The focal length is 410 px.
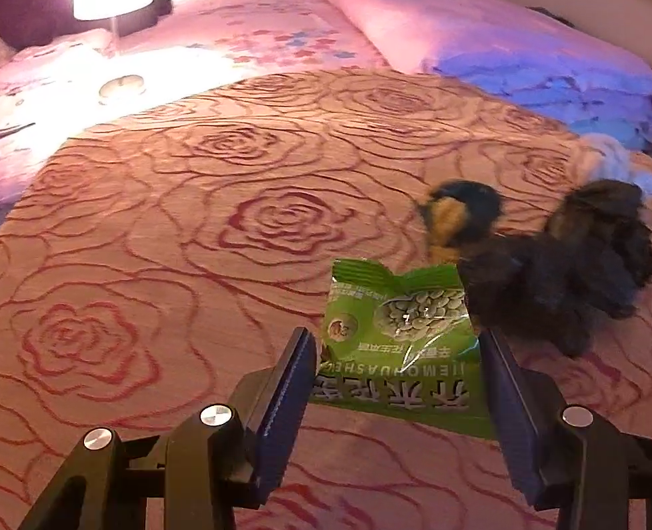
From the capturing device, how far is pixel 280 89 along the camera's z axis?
411 millimetres

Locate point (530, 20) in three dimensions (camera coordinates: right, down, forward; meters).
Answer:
(0.554, -0.693, 0.904)

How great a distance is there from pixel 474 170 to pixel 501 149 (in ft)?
0.178

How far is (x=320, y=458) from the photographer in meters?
0.145

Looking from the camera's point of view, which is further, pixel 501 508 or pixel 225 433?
pixel 501 508

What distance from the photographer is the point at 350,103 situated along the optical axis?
0.401 m

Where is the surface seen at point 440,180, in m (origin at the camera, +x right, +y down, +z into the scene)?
(0.079, -0.059, 0.274)

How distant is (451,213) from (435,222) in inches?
0.41

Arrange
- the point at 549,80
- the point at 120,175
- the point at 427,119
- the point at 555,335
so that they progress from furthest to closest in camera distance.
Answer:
the point at 549,80 > the point at 427,119 > the point at 120,175 > the point at 555,335

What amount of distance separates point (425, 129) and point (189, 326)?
250 mm

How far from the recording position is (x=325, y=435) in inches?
5.96

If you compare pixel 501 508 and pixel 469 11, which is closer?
pixel 501 508

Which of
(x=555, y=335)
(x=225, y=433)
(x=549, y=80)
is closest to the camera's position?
(x=225, y=433)

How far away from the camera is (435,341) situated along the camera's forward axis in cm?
10.7

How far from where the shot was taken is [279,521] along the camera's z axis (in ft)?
0.415

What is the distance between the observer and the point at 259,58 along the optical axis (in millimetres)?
849

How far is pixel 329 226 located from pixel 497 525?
6.94 inches

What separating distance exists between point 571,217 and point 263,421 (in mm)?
183

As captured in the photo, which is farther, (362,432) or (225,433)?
(362,432)

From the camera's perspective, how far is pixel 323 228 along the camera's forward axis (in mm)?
235

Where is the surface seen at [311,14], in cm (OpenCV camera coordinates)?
(-7.8, -81.7, 117.8)

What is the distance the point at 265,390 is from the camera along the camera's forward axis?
8.9 cm

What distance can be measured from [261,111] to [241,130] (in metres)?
0.068
